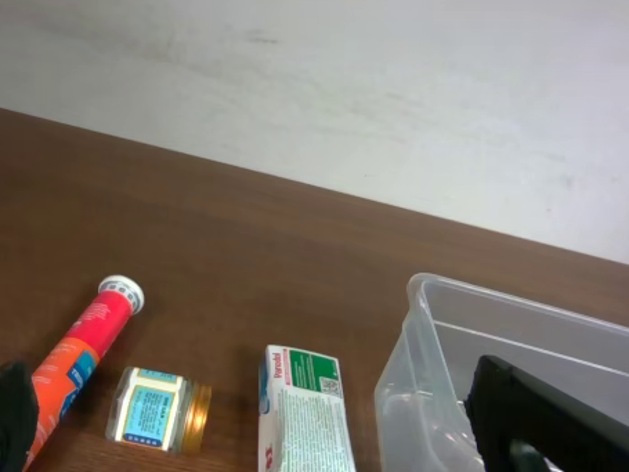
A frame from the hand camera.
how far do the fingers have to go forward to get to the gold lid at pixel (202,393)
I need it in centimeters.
approx. 11.4 centimeters

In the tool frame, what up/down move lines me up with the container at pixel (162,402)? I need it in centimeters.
down: 11.8 centimeters

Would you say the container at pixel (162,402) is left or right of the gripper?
left

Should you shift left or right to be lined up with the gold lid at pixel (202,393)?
left

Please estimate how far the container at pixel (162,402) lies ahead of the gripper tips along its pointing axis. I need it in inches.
approx. 4.0 inches

